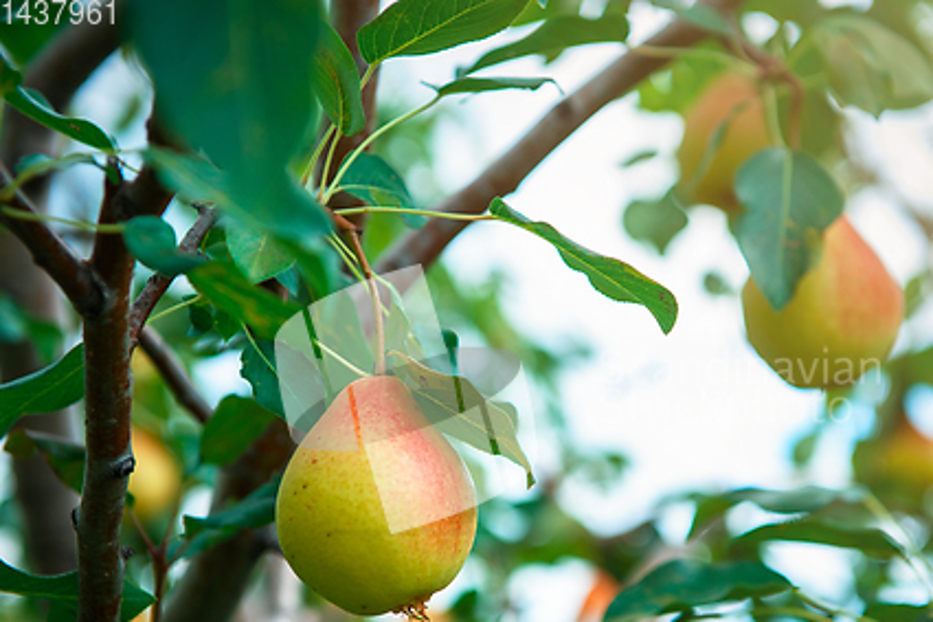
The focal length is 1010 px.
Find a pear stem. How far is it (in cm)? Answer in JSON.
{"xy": [372, 291], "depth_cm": 32.2}
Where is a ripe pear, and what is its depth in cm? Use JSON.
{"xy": [376, 504], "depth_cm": 30.8}
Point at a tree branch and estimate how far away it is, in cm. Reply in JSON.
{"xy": [534, 148], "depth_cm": 49.6}
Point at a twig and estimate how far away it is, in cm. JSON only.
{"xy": [165, 282], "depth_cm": 30.1}
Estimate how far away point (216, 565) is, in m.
0.467
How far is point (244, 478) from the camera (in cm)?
48.0
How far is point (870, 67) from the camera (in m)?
0.524
